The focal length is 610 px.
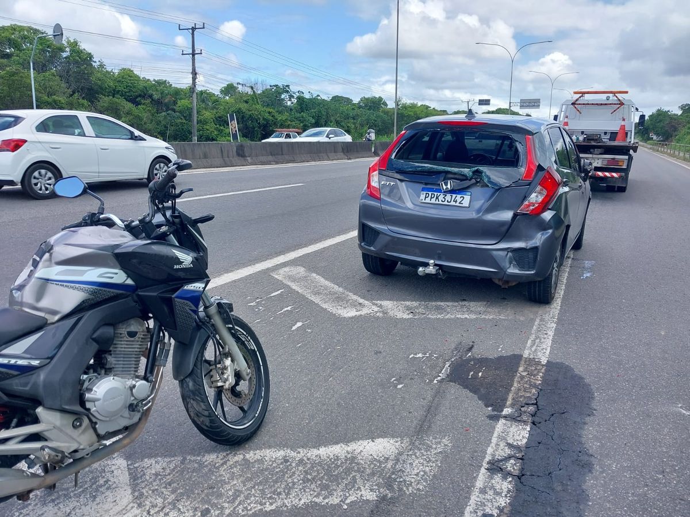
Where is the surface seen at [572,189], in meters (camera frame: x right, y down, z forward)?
(2.33, -0.70, 6.24)

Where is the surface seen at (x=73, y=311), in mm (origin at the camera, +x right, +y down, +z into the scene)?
(-1110, 215, 2490)

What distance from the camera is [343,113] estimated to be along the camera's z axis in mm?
67500

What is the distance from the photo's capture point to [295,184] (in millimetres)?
14375

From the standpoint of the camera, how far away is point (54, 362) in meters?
2.40

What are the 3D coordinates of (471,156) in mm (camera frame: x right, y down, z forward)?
(1235, -999, 5965)

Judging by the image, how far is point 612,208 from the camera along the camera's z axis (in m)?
12.8

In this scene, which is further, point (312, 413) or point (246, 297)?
point (246, 297)

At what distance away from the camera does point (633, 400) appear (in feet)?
12.6

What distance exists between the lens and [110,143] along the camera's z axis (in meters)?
11.5

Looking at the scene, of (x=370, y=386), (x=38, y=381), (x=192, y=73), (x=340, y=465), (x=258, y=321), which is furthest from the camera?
(x=192, y=73)

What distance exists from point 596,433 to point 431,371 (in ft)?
3.74

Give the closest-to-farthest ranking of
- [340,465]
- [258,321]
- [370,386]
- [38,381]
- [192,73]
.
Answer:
[38,381], [340,465], [370,386], [258,321], [192,73]

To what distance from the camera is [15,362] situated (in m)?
2.35

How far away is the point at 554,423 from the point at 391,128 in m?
73.0

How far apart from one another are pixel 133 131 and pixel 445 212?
8.71 metres

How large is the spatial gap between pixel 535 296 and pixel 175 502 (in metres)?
3.87

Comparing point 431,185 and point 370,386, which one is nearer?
point 370,386

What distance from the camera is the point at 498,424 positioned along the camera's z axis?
351 cm

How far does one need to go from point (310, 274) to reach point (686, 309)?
3626 millimetres

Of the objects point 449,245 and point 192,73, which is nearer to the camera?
point 449,245

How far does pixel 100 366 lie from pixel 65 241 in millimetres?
557

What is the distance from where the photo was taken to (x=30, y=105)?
47938mm
